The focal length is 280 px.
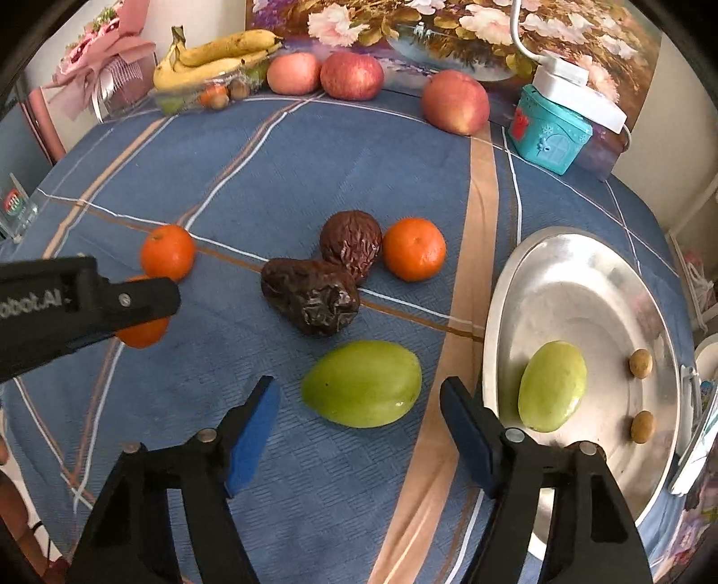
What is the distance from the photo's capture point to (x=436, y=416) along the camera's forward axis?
0.128 m

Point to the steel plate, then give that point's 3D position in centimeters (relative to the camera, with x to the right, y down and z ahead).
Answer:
(583, 287), at (17.9, -1.7, 16.4)

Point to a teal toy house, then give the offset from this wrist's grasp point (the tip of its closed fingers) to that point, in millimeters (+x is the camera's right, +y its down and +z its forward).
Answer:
(549, 134), offset (202, -221, 65)

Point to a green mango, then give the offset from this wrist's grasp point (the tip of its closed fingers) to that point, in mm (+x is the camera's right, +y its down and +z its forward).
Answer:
(361,383), offset (0, -7, -24)

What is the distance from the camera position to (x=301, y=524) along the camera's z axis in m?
0.102

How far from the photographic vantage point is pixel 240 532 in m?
0.096

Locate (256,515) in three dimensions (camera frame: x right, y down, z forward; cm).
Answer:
(-5.1, 10.3, 10.2)

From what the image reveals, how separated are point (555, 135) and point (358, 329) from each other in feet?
0.950

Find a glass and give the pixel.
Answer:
[16,210]

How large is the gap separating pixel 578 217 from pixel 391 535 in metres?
0.303

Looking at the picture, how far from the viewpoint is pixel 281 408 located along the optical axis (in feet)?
0.415

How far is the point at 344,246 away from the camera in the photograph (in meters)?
0.139

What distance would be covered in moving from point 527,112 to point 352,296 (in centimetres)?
29.2

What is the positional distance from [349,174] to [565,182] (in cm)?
25.6

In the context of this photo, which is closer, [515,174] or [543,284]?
[543,284]

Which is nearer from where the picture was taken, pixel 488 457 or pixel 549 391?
pixel 488 457

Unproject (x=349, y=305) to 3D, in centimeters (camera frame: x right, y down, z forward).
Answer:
(-0.4, -0.2, 12.4)

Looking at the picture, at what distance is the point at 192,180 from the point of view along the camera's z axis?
0.625ft

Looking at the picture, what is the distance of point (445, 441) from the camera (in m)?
0.123

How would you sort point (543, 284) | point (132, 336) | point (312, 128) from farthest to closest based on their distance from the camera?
point (312, 128) → point (543, 284) → point (132, 336)

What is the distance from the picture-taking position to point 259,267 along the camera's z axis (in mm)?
158
